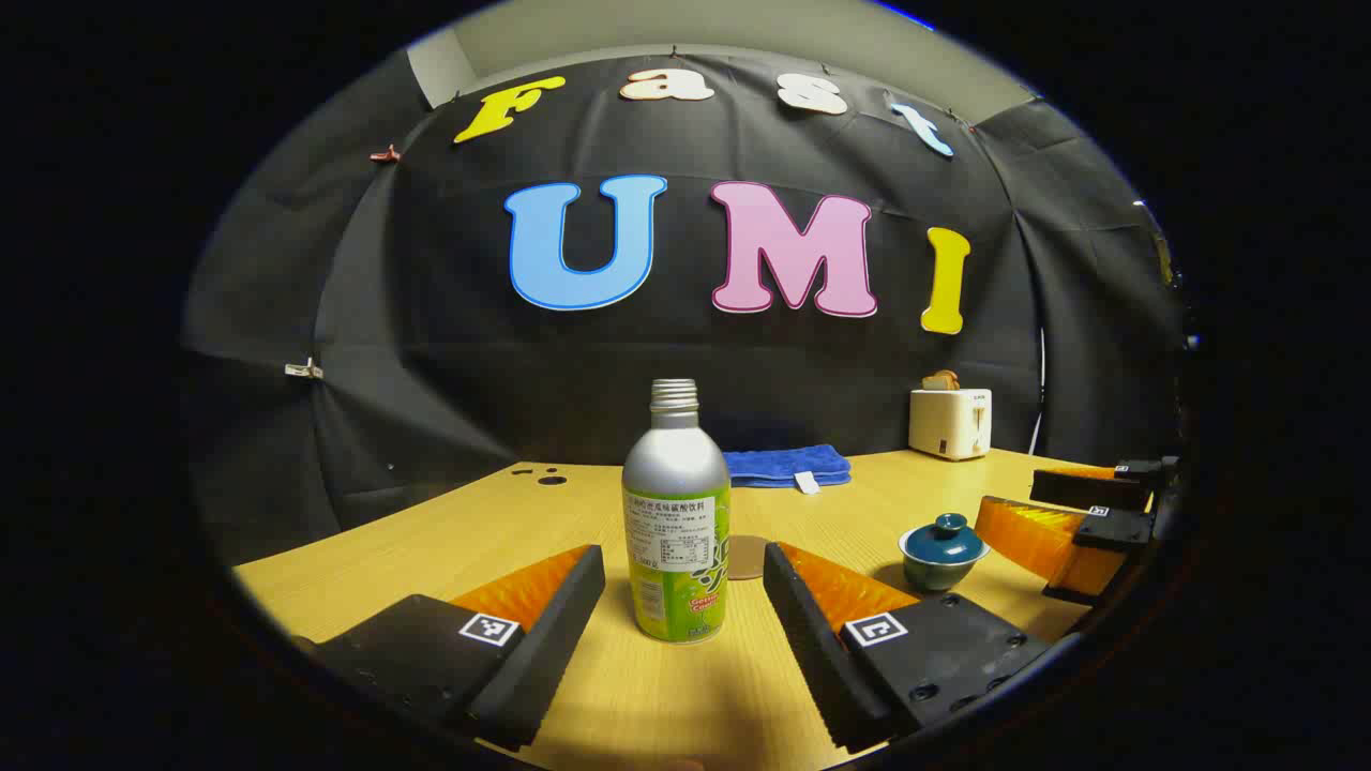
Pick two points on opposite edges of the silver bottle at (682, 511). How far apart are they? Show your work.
Physical size ≈ 5.9 cm
Opposite edges: (623, 511), (731, 511)
Size in pixels = 731 − 623 = 108 px
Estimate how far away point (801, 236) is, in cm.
57.7
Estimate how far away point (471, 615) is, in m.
0.06
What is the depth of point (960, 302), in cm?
63.3
